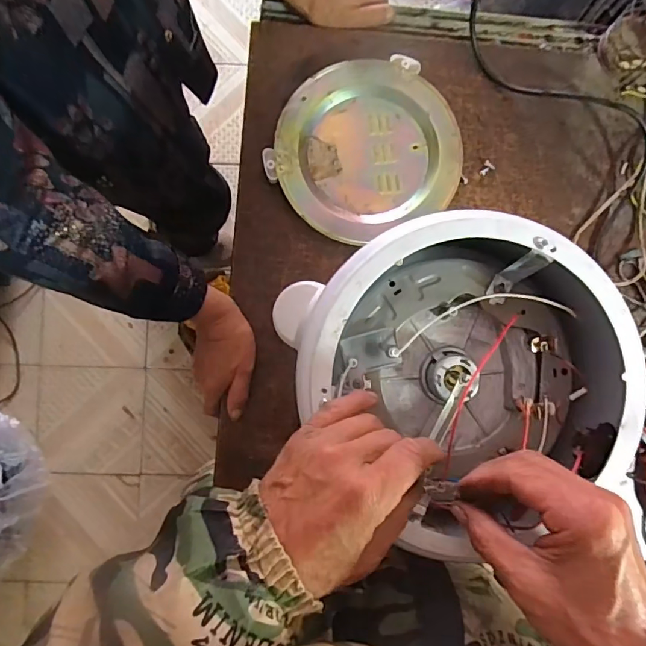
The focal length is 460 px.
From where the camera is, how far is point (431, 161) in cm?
51.9

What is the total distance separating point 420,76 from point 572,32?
8.02 inches

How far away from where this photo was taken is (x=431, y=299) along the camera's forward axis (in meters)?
0.38

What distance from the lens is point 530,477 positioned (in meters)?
0.26

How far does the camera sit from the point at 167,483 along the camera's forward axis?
3.972 feet

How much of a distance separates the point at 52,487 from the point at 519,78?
4.105ft

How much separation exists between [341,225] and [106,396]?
0.93 metres

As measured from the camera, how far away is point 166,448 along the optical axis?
1.21 meters

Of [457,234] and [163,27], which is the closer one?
[457,234]

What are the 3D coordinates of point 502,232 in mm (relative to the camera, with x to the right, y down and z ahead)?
(127, -64, 329)

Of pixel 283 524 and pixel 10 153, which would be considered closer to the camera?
pixel 283 524

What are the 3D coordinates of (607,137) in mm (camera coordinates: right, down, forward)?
(329, -215, 537)

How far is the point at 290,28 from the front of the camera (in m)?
0.53

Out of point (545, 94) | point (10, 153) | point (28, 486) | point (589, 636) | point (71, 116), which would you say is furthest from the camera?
point (28, 486)

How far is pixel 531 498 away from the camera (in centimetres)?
25.6

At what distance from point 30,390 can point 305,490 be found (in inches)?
44.03

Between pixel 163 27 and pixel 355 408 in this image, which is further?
pixel 163 27

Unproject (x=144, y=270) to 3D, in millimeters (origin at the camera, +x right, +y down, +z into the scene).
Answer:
(-149, -44, 388)

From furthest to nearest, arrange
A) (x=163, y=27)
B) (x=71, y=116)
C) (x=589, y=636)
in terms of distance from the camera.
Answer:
(x=163, y=27) > (x=71, y=116) > (x=589, y=636)

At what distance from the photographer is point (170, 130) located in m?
0.52

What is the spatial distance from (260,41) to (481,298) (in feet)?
1.26

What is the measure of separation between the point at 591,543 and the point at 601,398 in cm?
17.5

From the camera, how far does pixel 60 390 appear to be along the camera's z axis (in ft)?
3.77
